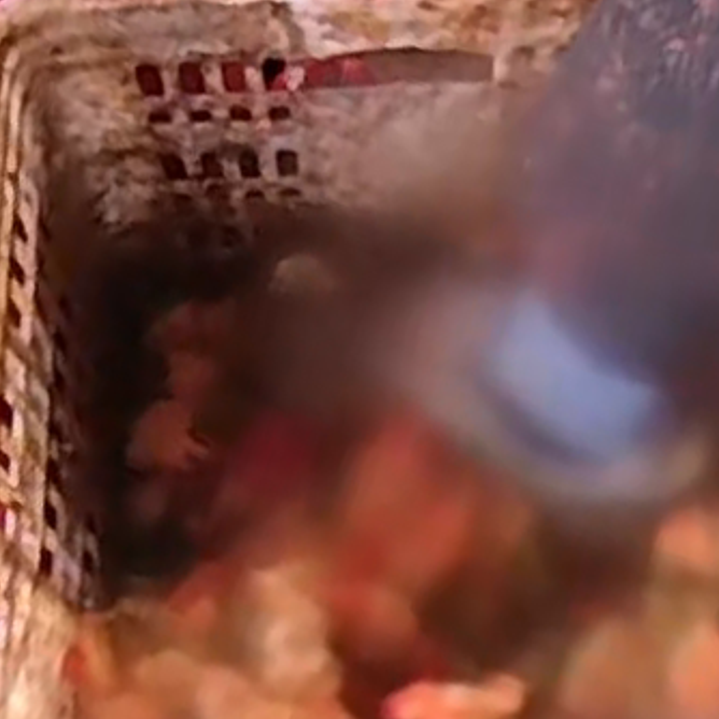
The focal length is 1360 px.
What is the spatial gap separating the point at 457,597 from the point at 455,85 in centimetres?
22.9

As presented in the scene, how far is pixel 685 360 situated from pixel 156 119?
0.263m

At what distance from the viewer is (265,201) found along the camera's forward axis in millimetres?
671

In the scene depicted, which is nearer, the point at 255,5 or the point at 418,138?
the point at 255,5

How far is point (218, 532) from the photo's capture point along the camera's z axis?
2.236 feet

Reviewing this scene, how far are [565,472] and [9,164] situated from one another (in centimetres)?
25.9

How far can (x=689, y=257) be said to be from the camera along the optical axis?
49.0 centimetres

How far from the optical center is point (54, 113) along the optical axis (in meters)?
0.599

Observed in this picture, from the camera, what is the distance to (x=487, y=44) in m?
0.566

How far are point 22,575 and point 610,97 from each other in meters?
0.288

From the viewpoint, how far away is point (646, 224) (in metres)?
0.499

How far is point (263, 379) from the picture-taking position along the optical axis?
26.93 inches

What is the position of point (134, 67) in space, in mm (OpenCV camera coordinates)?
(-96, -124, 578)

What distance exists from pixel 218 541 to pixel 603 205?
27.4 centimetres

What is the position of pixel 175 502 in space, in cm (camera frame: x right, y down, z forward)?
(-8.9, 6.9, 68.2)

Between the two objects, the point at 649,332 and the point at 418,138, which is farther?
the point at 418,138

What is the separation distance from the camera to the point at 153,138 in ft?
2.050

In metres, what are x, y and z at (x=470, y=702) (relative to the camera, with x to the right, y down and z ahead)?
(0.043, 0.130, 0.533)

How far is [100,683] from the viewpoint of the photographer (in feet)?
1.869

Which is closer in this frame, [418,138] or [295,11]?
[295,11]

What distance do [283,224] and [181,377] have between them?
10.0 cm
